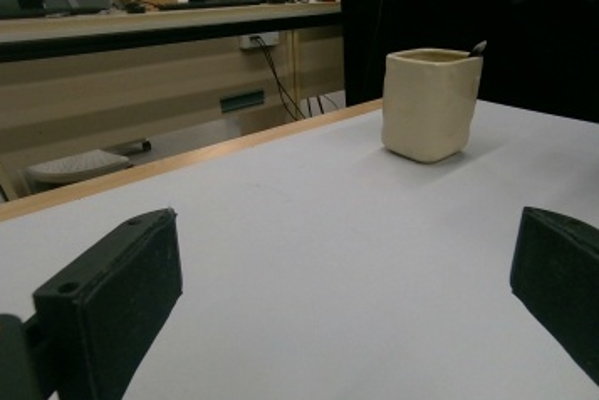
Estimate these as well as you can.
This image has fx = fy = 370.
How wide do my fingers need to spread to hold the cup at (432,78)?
9.8 cm.
